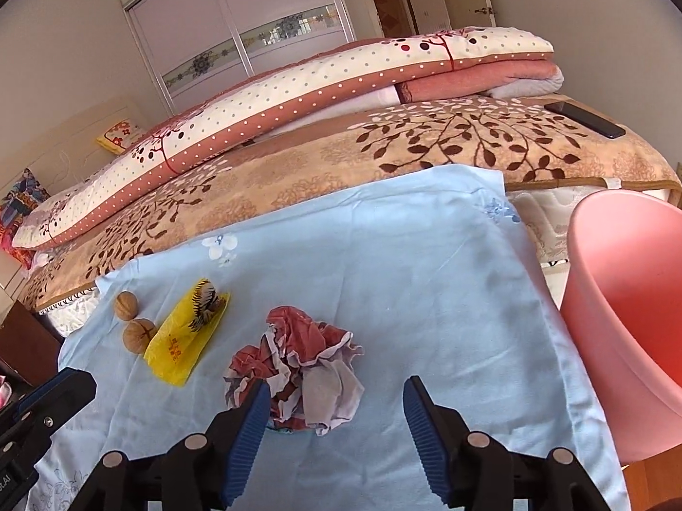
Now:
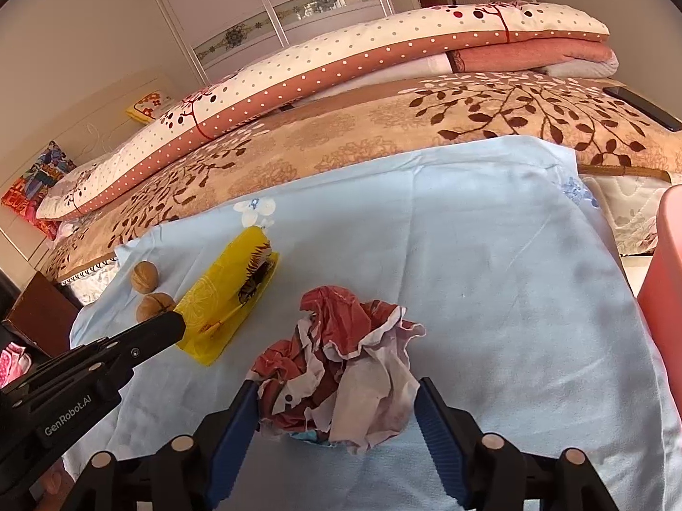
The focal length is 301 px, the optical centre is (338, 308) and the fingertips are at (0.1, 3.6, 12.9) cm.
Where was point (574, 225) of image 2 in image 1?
[489, 241]
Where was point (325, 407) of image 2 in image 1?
[291, 401]
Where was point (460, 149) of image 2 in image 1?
[394, 183]
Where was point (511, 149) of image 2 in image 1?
[440, 178]
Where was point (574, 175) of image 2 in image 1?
[498, 195]
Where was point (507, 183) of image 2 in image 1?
[433, 209]
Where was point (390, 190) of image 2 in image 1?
[332, 223]
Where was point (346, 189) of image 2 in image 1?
[296, 224]
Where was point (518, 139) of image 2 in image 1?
[447, 169]
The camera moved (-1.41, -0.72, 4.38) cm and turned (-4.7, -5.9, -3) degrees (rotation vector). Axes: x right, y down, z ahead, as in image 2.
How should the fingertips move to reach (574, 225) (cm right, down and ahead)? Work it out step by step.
In image 1: (489, 241)
Lens distortion: too large to triangulate
Depth by eye: about 14.7 cm
Right of the camera: about 15.6 cm
Down from the camera: about -5.5 cm
From the fingertips = (right, down, depth) - fingertips = (15.6, -5.5, 14.7) - (0.1, 3.6, 12.9) = (15.5, -9.1, 1.8) cm
Between the fingers? no
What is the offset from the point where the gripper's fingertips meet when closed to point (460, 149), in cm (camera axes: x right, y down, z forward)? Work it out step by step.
In image 1: (394, 183)
Lens distortion: too large to triangulate
Depth by eye: about 22.3 cm
Right of the camera: about 10.7 cm
Down from the camera: about -14.1 cm
From the fingertips = (right, down, depth) - fingertips = (10.7, -14.1, 22.3) - (0.1, 3.6, 12.9) = (10.6, -17.7, 9.4) cm
Between the fingers? no
